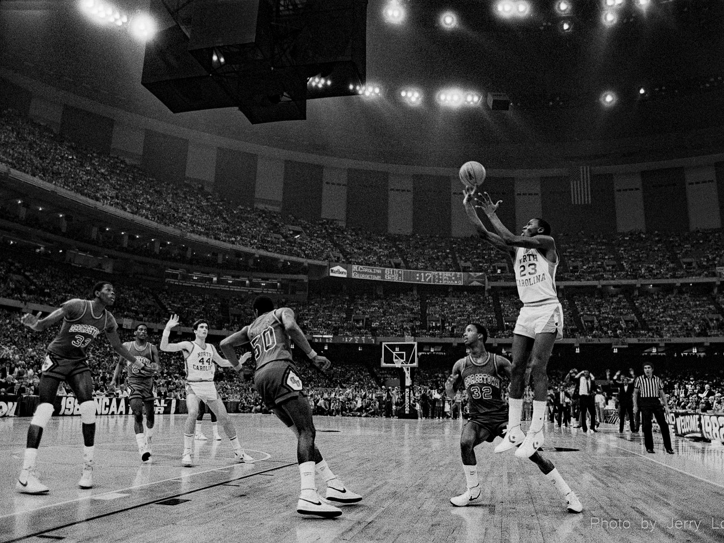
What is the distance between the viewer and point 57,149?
34.9 meters

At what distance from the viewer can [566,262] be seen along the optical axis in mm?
47318

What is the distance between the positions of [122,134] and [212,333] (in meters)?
17.9

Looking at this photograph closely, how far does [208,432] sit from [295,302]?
1142 inches

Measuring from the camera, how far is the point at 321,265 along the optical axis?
43893 mm

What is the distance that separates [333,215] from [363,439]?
122ft

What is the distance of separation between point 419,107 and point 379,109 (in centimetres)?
333

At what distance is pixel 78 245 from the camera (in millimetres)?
36295

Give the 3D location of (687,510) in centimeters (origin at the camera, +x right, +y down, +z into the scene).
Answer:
(339, 249, 546)

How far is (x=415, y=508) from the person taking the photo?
5443 mm

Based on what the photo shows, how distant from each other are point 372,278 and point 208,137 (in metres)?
18.9

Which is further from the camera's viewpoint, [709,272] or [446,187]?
[446,187]

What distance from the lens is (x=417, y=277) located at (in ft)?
148

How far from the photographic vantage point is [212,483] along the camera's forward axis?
671 centimetres

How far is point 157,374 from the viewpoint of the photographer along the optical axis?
35.2 ft

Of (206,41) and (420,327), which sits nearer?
(206,41)

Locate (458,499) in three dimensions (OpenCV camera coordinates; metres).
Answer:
(1.03, 2.42, 5.60)

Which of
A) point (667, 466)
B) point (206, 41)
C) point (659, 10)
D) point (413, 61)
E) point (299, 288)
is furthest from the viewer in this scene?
point (299, 288)

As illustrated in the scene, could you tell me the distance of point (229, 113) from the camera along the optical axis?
43.5 m

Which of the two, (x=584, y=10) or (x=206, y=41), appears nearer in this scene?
(x=206, y=41)

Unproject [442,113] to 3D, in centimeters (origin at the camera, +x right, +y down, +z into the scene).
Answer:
(681, -1333, 4435)

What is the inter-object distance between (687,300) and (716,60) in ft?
60.2

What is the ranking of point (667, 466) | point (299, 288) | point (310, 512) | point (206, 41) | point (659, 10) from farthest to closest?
point (299, 288)
point (659, 10)
point (206, 41)
point (667, 466)
point (310, 512)
